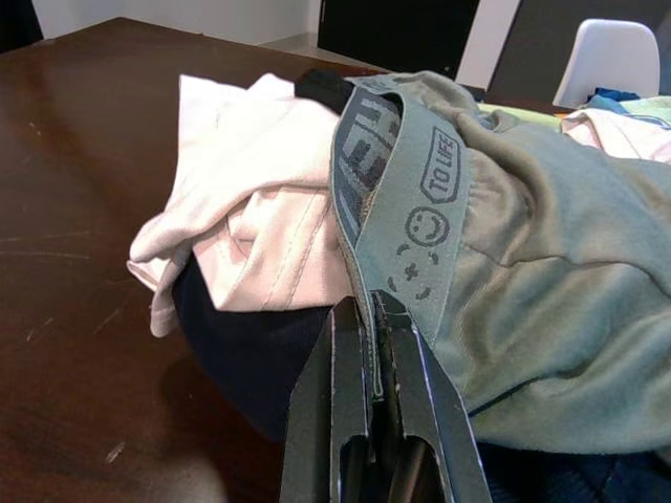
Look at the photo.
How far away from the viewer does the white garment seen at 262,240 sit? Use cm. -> Looks like 13.5 cm.
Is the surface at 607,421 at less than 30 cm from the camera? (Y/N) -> Y
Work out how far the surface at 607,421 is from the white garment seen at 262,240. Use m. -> Roughly 0.113 m in a straight line.
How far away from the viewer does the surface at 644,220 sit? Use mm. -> Close to 152 mm.
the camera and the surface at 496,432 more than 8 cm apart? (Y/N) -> Y
